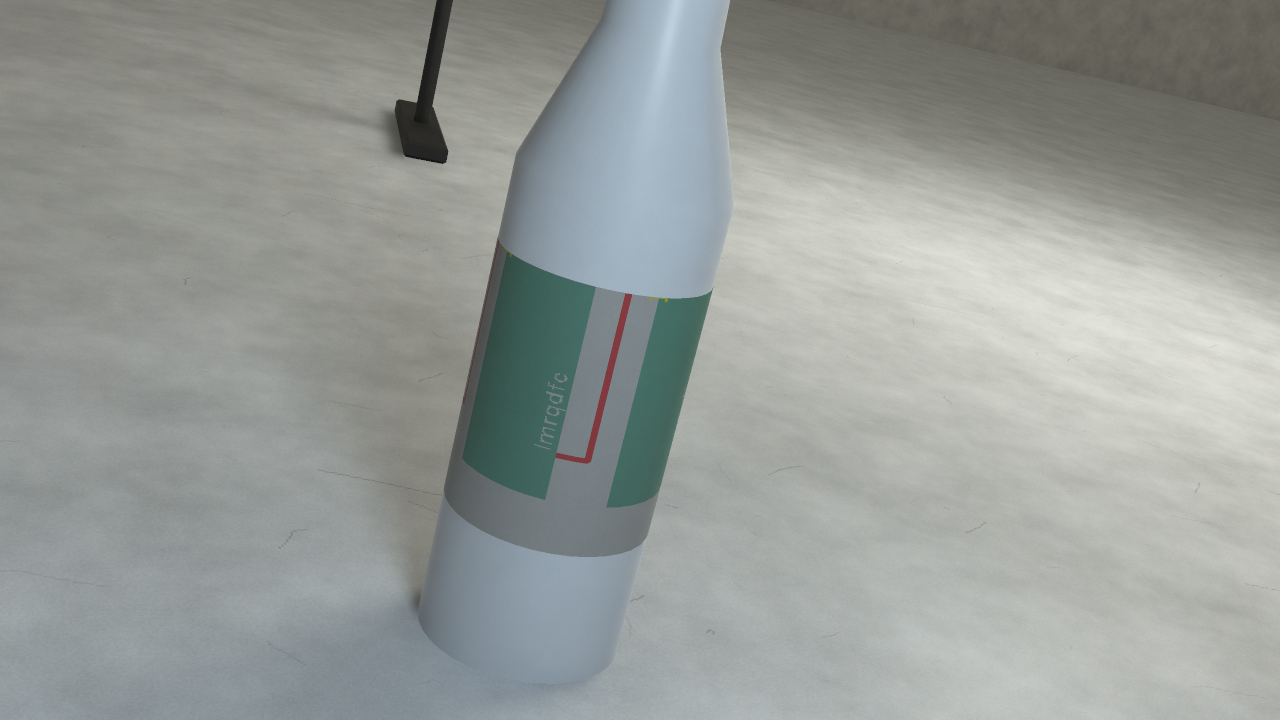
Operator: The spot at (1087,542) is how far from the camera? A rough figure will do. Tell me briefly.
Robot: Roughly 612 millimetres.
Operator: Depth reading at the spot at (774,44)? A rough figure will do. Tell me briefly.
Robot: Approximately 2718 millimetres.
Operator: So how far away from us is the spot at (691,297) in this picture? A rough figure will do. Tell me briefly.
Robot: Close to 379 millimetres.
Operator: Distance of the spot at (123,308) from the lens? A rough figure will do. Tell me briefly.
Robot: Maybe 601 millimetres.
